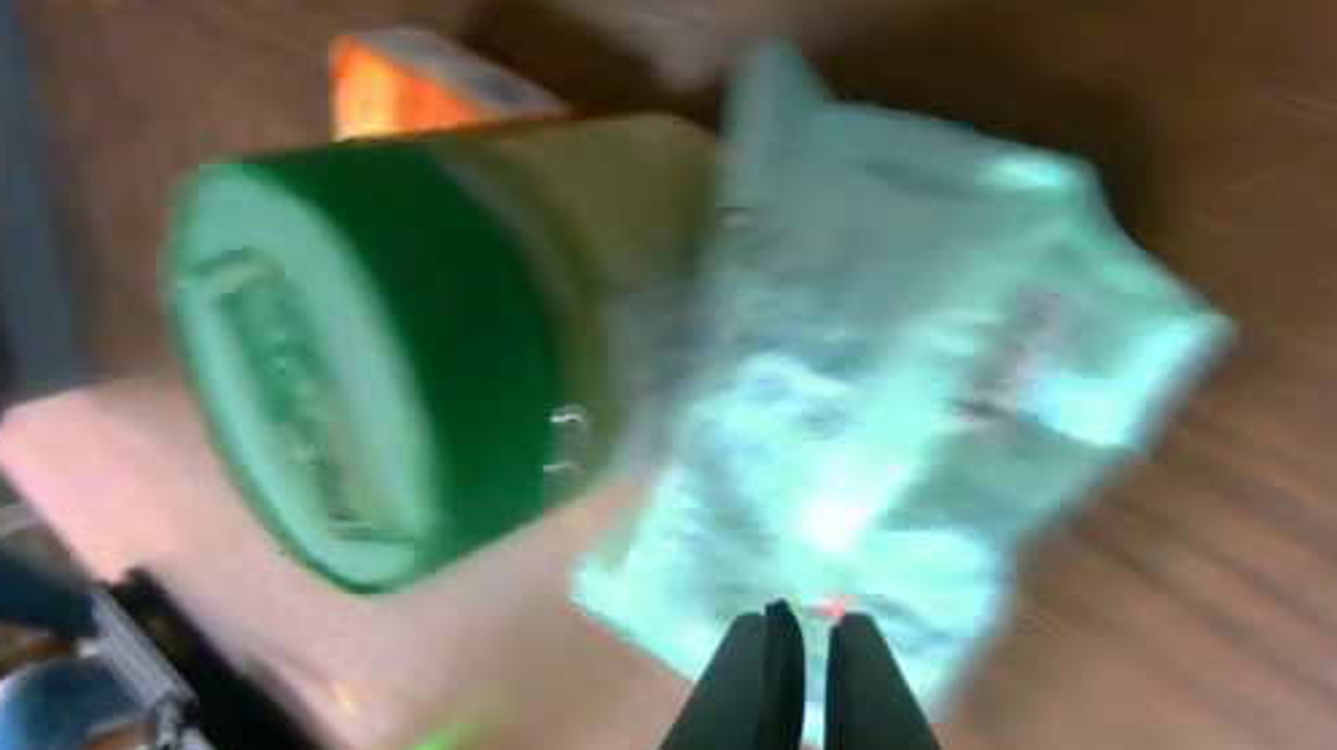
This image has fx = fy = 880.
Taking max over x of the image's centre point and the jar, which would be picked, the centre or the object?

the centre

Compared with the spot now at the image centre, does the green cap seen at 367,345 slip out of the picture earlier or later when the camera turns right?

earlier

